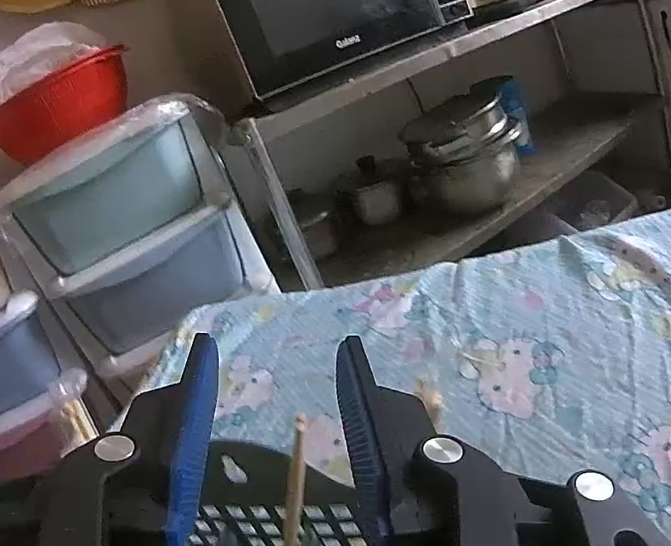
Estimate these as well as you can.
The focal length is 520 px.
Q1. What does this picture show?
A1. A black and blue gripper is held in front of a table with a light blue cartoon-print cloth, with plastic drawers and a metal shelf of pots and a microwave behind it.

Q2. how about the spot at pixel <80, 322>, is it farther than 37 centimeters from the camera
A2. yes

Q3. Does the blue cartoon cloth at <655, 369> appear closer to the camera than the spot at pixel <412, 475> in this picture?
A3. no

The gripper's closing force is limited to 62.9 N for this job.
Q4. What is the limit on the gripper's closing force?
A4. The closing force is limited to 62.9 N.

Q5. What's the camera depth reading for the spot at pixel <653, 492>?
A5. Approximately 25.9 centimeters.

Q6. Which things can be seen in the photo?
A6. Gripper, patterned cloth, thin wooden sticks, plastic drawers, red basket, microwave, metal pots, shelf

